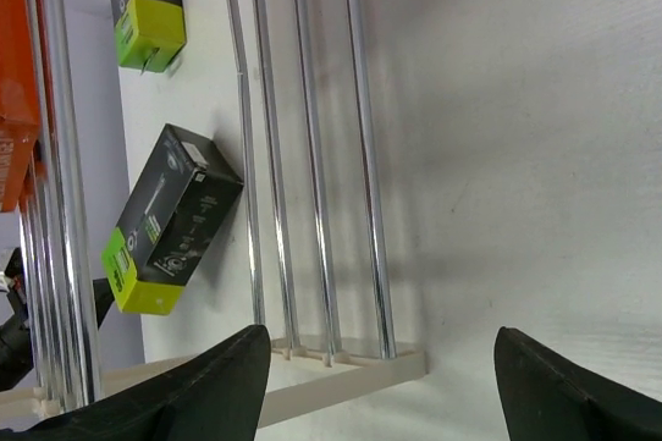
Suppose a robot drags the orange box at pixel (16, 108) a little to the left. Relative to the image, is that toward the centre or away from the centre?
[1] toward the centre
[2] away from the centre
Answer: [2]
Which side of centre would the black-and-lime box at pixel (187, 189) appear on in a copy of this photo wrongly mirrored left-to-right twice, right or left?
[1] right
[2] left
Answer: [2]
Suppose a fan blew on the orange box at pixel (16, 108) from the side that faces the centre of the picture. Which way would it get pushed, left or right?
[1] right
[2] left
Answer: [2]
